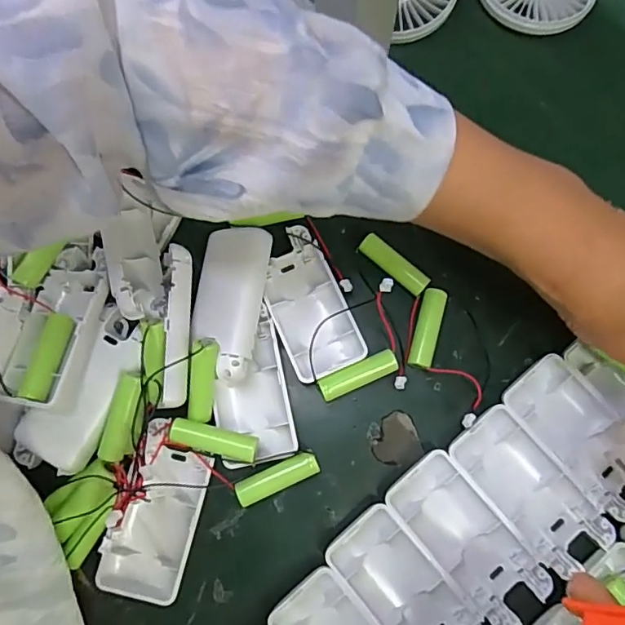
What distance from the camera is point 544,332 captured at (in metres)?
0.318

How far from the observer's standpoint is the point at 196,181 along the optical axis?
0.224 m

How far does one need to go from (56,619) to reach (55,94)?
0.771 ft

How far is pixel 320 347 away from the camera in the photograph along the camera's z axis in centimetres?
32.0

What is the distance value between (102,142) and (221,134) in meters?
0.047

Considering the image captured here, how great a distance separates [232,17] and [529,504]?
0.960 ft

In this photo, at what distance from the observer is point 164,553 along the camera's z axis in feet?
0.961

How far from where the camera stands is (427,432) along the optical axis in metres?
0.310

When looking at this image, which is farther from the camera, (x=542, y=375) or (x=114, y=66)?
(x=542, y=375)

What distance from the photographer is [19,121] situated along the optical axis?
6.57 inches

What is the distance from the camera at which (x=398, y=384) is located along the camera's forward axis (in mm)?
309

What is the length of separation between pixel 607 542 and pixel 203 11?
0.328 m

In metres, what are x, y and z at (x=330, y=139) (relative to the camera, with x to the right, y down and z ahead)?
(0.007, -0.068, 0.198)

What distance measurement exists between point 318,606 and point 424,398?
0.439ft

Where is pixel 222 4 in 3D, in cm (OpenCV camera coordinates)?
(-3.5, -11.9, 19.5)

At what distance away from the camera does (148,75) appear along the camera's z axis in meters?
0.189

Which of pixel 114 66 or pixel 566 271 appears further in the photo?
pixel 566 271

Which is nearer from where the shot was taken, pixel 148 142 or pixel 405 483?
pixel 148 142

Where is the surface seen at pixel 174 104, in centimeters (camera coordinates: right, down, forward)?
(-5.4, -8.1, 19.7)

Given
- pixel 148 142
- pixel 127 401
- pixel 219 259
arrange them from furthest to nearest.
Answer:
1. pixel 219 259
2. pixel 127 401
3. pixel 148 142

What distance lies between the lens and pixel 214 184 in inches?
8.86

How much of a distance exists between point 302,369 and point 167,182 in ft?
0.446

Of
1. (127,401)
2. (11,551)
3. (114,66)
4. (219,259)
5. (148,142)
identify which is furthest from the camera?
(219,259)
